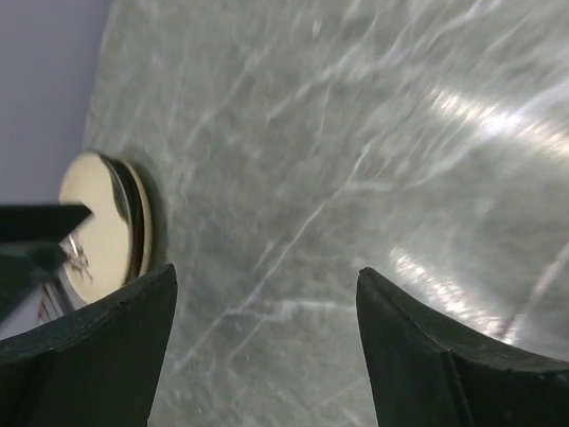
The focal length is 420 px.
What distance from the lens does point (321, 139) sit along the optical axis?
25.7cm

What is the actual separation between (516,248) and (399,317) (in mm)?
115

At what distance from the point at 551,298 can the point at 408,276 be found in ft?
0.211

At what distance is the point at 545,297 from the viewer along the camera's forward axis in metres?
0.173

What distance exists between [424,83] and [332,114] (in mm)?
58

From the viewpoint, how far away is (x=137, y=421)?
107 mm

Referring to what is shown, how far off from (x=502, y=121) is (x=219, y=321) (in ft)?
0.798

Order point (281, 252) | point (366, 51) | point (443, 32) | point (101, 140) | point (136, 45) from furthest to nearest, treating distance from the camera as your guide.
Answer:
1. point (101, 140)
2. point (136, 45)
3. point (281, 252)
4. point (366, 51)
5. point (443, 32)

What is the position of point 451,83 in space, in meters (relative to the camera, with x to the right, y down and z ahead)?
(0.080, -0.062, 0.201)

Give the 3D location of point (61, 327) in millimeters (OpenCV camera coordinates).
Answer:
(-48, 24, 87)

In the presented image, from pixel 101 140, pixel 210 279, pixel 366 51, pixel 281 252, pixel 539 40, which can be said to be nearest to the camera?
pixel 539 40

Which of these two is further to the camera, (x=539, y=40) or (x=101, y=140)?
(x=101, y=140)

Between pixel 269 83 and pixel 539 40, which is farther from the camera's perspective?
pixel 269 83

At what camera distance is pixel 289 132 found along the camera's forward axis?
0.902ft

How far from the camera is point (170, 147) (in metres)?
0.380

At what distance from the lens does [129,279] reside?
1.236 ft

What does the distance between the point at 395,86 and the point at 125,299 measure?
0.579 feet

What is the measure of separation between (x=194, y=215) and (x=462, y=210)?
224mm

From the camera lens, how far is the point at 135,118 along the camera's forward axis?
42.7 centimetres

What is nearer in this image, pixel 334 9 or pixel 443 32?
pixel 443 32

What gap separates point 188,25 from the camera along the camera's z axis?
35.8 cm

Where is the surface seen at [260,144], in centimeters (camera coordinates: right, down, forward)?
(-1.7, -4.8, 29.5)

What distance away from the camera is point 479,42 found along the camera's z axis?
0.192 meters
